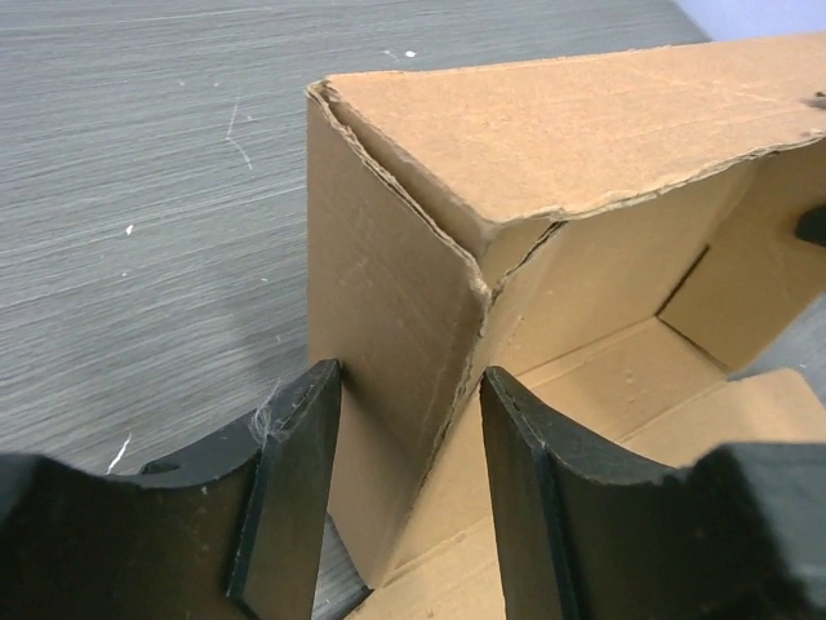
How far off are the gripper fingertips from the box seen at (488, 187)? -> 71 millimeters
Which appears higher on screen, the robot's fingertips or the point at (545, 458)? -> the robot's fingertips
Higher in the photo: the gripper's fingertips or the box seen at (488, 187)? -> the box seen at (488, 187)
